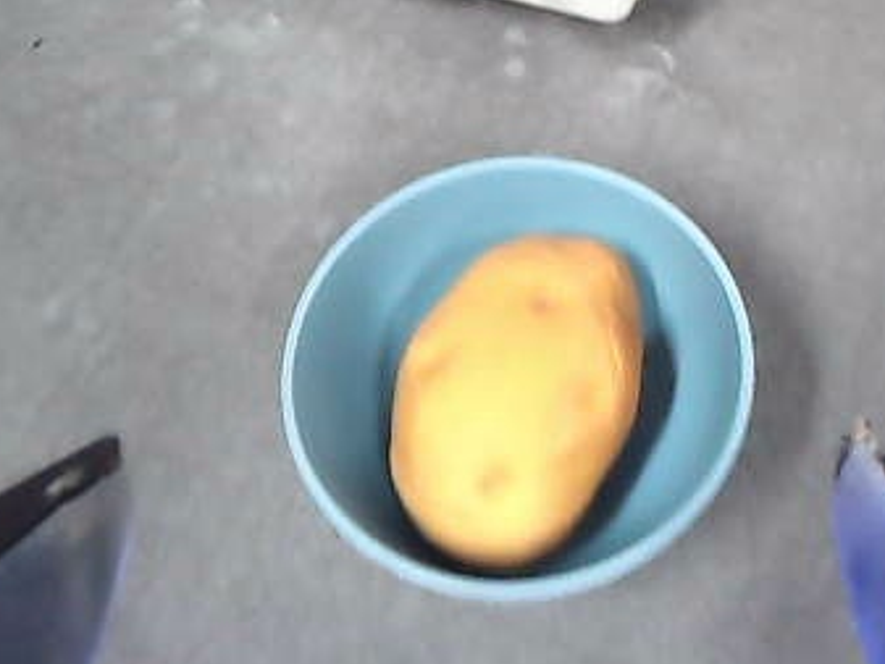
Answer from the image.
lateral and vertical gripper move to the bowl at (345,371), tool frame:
38 millimetres to the left; 81 millimetres down
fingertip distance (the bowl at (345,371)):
199 millimetres
